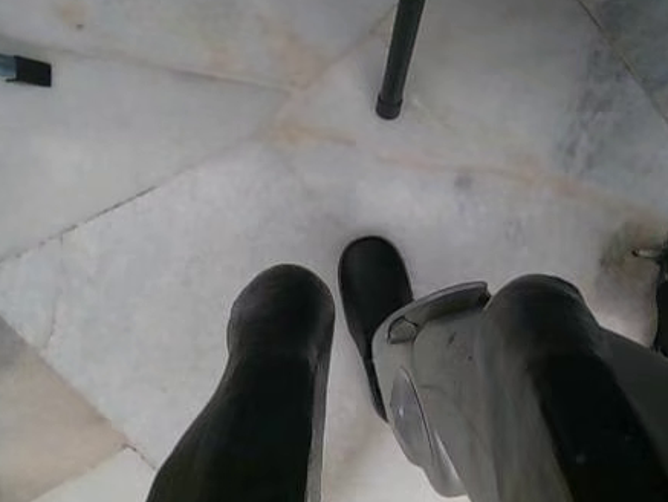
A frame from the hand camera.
[request] Would the surface at x=219, y=237 be more than 100cm from the camera in this shot?
A. No
B. Yes
[reply] A. No
[request] distance from camera to the marble floor seen at x=98, y=158?
A. 202.8cm
B. 109.1cm
C. 58.7cm
[reply] C. 58.7cm
[request] what depth is the surface at x=483, y=31 at
A. 58.2cm
B. 20.5cm
C. 41.1cm
D. 29.0cm
[reply] A. 58.2cm
[request] Figure out whether the surface at x=321, y=377 or the surface at x=3, y=215 is nearer the camera.
A. the surface at x=3, y=215
B. the surface at x=321, y=377
[reply] B. the surface at x=321, y=377
[request] How far is the surface at x=411, y=265 from where the picture was taken?
A. 59.8cm
B. 29.0cm
C. 123.4cm
D. 14.0cm
[reply] A. 59.8cm
[request] How far do you reckon the marble floor seen at x=98, y=158 is from the surface at x=3, y=215?
A. 10.4cm
B. 17.8cm
[reply] A. 10.4cm
[request] Estimate how far from the lens the surface at x=94, y=244 is.
A. 32.0cm
B. 58.9cm
[reply] B. 58.9cm
[request] How far is the surface at x=94, y=244 from the surface at x=483, y=31?
A. 90.2cm
B. 195.1cm
C. 41.7cm
D. 421.9cm
[reply] C. 41.7cm
